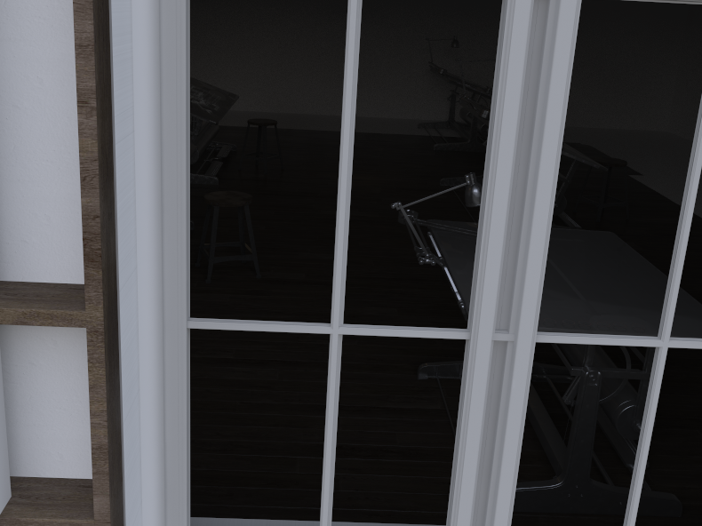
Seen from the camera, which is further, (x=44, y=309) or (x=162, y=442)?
(x=162, y=442)

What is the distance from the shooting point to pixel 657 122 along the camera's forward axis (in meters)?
12.6

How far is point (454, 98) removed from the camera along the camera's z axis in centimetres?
1147

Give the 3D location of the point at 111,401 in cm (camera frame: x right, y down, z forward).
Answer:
(-44, 25, 145)

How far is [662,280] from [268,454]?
5.71 feet

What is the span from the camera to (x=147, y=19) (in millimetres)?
1292

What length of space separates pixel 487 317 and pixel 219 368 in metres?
2.61

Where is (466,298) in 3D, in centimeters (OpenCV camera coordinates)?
(41, 13, 282)

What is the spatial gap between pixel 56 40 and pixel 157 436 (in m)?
0.77

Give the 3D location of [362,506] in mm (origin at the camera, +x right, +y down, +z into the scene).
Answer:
(44, 895, 2945)

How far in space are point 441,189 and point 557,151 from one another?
650 centimetres

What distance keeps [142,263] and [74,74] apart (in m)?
0.35

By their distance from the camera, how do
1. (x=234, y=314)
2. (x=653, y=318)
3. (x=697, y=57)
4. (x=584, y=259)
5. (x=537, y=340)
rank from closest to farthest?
(x=537, y=340), (x=653, y=318), (x=584, y=259), (x=234, y=314), (x=697, y=57)

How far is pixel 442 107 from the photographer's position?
1239cm

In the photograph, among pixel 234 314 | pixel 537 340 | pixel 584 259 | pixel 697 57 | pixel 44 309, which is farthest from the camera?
pixel 697 57

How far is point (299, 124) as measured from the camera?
1128 cm

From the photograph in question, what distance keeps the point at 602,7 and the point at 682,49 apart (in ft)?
4.71

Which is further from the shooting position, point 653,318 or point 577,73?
point 577,73

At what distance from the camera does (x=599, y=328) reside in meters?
2.66

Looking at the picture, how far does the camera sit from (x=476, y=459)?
1608 millimetres

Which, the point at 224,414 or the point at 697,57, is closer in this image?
the point at 224,414

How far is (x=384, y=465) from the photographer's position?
10.5ft

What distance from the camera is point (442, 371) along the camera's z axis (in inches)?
156
